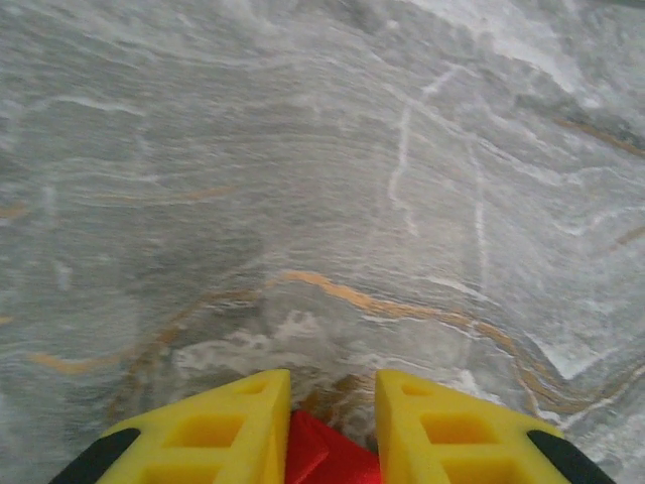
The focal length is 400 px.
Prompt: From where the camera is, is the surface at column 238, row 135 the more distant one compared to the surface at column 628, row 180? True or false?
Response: False

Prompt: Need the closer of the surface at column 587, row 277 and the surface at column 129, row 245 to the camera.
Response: The surface at column 129, row 245, I think.

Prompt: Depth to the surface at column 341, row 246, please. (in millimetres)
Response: It's 102 mm away.

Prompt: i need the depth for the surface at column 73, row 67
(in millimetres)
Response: The camera is 86 mm from the surface at column 73, row 67.

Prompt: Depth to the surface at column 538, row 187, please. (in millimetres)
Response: It's roughly 122 mm from the lens.

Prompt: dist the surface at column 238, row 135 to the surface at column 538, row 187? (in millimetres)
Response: Best guess: 92 mm.

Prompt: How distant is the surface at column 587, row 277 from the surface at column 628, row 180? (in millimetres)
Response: I get 39 mm.

